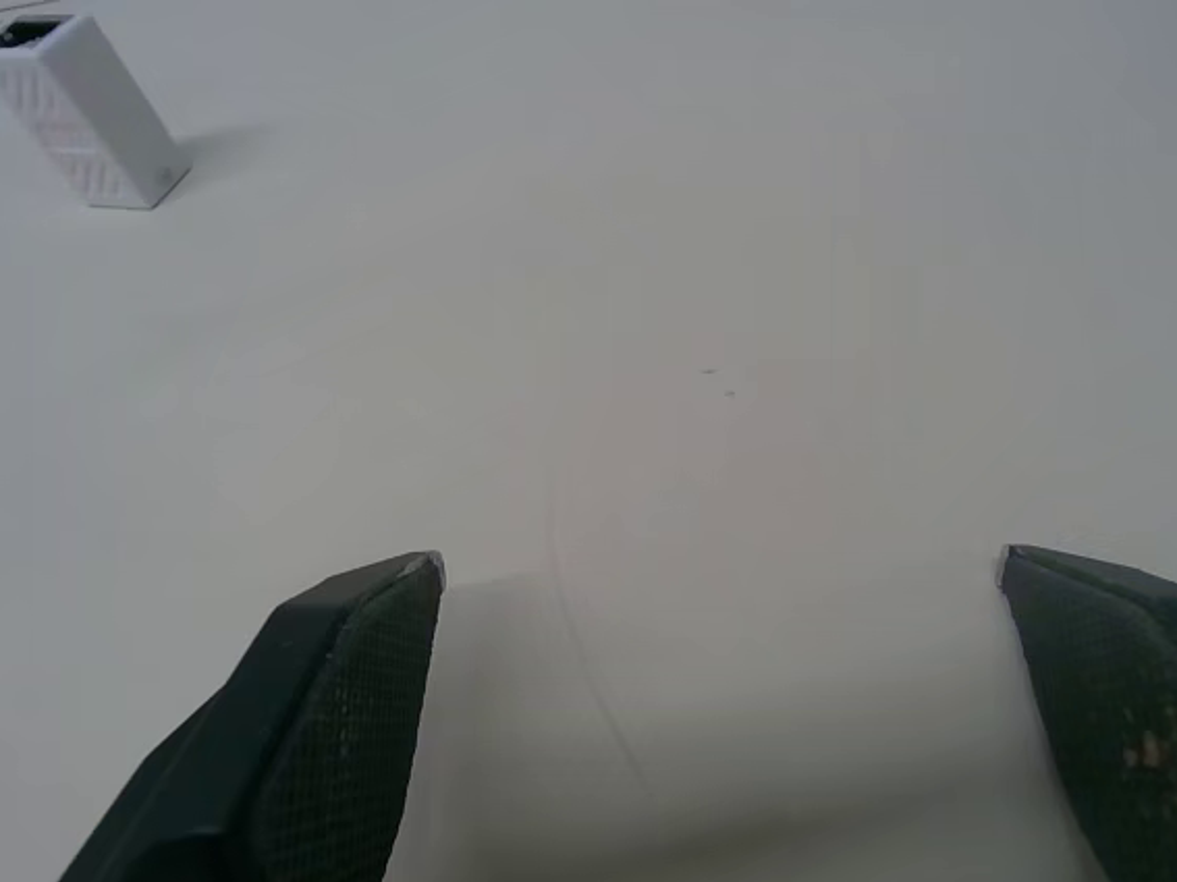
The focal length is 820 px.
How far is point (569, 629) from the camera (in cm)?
10.5
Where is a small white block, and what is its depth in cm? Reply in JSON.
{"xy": [90, 138], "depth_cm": 17.0}
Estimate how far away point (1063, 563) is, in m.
0.086
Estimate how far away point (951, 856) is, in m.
0.087
